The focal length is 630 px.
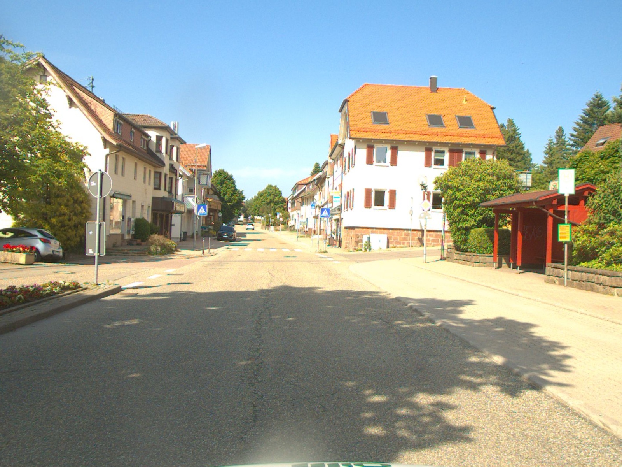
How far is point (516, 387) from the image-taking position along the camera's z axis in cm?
641

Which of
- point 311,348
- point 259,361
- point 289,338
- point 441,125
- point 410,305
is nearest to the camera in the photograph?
point 259,361

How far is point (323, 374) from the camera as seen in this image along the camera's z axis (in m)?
6.73

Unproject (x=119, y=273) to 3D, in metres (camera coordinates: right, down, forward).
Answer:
(-6.27, 1.25, 20.53)

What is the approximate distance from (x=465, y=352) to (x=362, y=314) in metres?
3.57

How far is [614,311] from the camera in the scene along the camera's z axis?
1245 cm

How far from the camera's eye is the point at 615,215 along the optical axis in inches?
676

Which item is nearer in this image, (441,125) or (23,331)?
(23,331)

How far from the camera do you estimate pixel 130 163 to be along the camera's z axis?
40993 millimetres

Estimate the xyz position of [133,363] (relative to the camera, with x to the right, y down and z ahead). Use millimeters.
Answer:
(-2037, 1424, 7220)

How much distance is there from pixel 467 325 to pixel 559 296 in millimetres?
5945

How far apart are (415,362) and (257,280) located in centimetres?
1168

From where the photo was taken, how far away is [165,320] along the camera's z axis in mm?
10518

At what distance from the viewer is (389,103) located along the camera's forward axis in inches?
1816

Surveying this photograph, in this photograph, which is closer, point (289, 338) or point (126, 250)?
point (289, 338)

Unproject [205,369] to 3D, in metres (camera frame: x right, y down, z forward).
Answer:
(-1.16, 1.43, 6.92)

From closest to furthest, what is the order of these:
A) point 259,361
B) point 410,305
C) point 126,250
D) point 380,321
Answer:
point 259,361 → point 380,321 → point 410,305 → point 126,250

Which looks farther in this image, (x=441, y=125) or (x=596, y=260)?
(x=441, y=125)

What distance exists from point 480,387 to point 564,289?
37.8 feet

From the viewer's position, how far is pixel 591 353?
8.06 meters

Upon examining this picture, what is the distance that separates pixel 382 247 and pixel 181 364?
118 ft

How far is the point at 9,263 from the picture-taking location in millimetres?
21233

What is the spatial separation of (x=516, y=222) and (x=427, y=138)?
18658 mm
